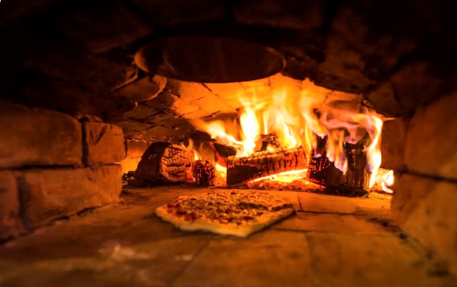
A ruler laid along the pizza at pixel (225, 211) would read about 27.4 cm.
A ruler laid along the dark circular opening at pixel (209, 59) would read about 27.1 cm.
Looking through the camera, the stone block at pixel (67, 192) is about 55.7 cm away.
The camera is separated from the dark circular opening at pixel (209, 59) by 53.0 cm.
